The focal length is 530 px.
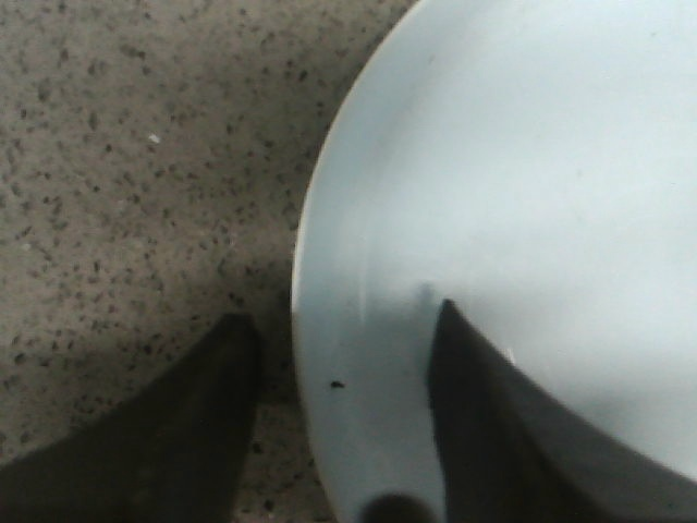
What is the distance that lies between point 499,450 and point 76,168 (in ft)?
0.363

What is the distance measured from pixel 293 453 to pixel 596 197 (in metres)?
0.094

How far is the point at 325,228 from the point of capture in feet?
0.399

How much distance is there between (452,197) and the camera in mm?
128

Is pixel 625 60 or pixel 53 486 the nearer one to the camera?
pixel 53 486

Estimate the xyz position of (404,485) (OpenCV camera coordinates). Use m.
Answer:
(0.013, 0.056, 0.123)

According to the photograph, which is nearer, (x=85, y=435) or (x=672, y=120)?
(x=85, y=435)

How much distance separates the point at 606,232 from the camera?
5.07 inches

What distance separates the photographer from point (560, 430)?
7.9cm

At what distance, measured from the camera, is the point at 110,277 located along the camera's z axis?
0.415 feet

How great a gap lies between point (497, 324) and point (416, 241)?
27 mm

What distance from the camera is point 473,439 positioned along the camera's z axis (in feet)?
0.318

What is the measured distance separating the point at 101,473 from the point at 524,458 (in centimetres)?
5.6

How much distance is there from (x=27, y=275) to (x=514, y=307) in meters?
0.115

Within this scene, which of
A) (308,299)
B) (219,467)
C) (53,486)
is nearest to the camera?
(53,486)

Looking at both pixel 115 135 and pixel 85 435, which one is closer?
pixel 85 435

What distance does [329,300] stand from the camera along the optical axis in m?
0.123

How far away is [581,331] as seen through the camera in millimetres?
127

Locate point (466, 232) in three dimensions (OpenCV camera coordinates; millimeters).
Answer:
(28, -1, 128)

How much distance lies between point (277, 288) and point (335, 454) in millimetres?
40

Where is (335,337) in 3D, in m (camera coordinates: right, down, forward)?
(-0.003, 0.023, 0.123)

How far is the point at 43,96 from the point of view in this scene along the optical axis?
0.129 meters

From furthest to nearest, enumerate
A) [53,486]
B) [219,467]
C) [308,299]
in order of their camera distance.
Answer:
1. [308,299]
2. [219,467]
3. [53,486]
